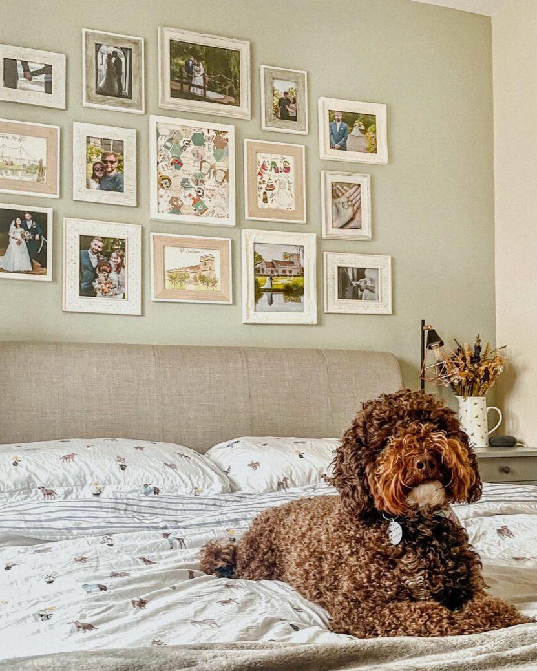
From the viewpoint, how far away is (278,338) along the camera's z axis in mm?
3255

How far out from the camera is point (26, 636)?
1.16m

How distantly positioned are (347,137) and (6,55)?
1.61m

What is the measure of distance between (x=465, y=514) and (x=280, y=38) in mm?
2469

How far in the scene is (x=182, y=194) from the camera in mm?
3181

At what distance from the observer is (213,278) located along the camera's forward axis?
3186 millimetres

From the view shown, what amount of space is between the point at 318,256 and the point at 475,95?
1.32 metres

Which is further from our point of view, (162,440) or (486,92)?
(486,92)

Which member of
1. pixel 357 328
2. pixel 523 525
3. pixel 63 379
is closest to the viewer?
pixel 523 525

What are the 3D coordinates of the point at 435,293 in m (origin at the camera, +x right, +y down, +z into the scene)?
(0.87, -0.22, 3.56)

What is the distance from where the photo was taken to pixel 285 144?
11.1ft

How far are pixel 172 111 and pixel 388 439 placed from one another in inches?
96.8

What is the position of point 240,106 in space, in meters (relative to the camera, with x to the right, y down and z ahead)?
(-0.13, -1.10, 3.32)

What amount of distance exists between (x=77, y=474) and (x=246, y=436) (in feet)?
2.73

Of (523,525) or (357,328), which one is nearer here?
(523,525)

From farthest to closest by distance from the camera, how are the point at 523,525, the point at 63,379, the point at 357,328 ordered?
the point at 357,328, the point at 63,379, the point at 523,525

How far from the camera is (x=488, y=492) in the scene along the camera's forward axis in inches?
94.5

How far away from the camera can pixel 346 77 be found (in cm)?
352

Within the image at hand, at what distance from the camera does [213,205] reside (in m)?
3.22

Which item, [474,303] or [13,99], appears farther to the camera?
[474,303]

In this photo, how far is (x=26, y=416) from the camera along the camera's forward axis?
267 centimetres

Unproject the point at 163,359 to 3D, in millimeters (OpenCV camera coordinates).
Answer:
(-445, 101, 2918)

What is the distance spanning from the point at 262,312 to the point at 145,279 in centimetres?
56
